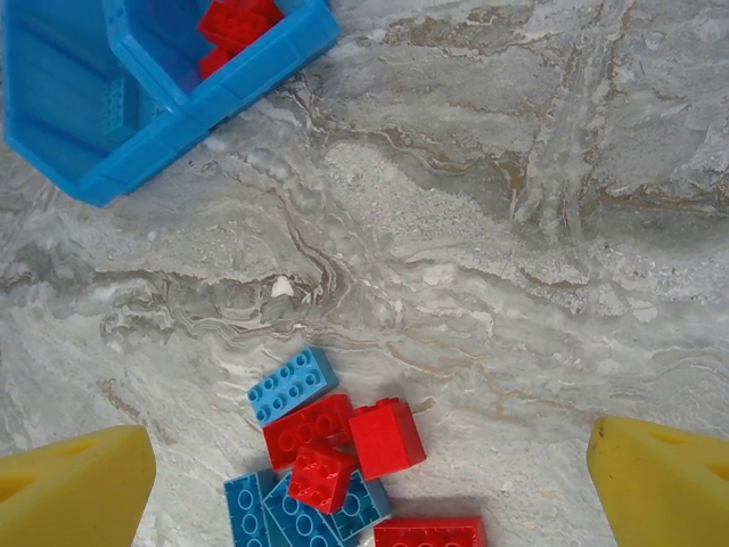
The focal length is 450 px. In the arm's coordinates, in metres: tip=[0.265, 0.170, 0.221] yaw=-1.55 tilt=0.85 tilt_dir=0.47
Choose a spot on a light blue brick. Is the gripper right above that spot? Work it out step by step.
Light blue brick: at (304, 527)
Going straight down, the gripper lands at: (519, 419)
Offset right in the image ≈ -0.142 m
Offset up in the image ≈ -0.067 m
Image right, in the arm's axes = (cos(yaw), sin(yaw)) = (cos(-1.55), sin(-1.55)) = (0.021, -1.000)
Image up, in the arm's axes = (-sin(yaw), cos(yaw)) = (1.000, 0.021)
Move = offset right × image right + offset up × image up = -0.142 × (0.021, -1.000) + (-0.067) × (1.000, 0.021) = (-0.070, 0.141) m
New position = tip + move = (0.265, 0.170) + (-0.070, 0.141) = (0.195, 0.311) m
Length of the move = √((-0.070)² + 0.141²) = 0.157 m
Lined up (within 0.02 m)? 0.157 ≥ 0.02, so no
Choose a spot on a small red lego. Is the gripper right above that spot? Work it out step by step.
Small red lego: at (388, 443)
Going straight down, the gripper lands at: (519, 419)
Offset right in the image ≈ -0.073 m
Offset up in the image ≈ -0.012 m
Image right, in the arm's axes = (cos(yaw), sin(yaw)) = (cos(-1.55), sin(-1.55)) = (0.021, -1.000)
Image up, in the arm's axes = (-sin(yaw), cos(yaw)) = (1.000, 0.021)
Move = offset right × image right + offset up × image up = -0.073 × (0.021, -1.000) + (-0.012) × (1.000, 0.021) = (-0.014, 0.073) m
New position = tip + move = (0.265, 0.170) + (-0.014, 0.073) = (0.251, 0.243) m
Length of the move = √((-0.014)² + 0.073²) = 0.074 m
Lined up (within 0.02 m)? 0.074 ≥ 0.02, so no
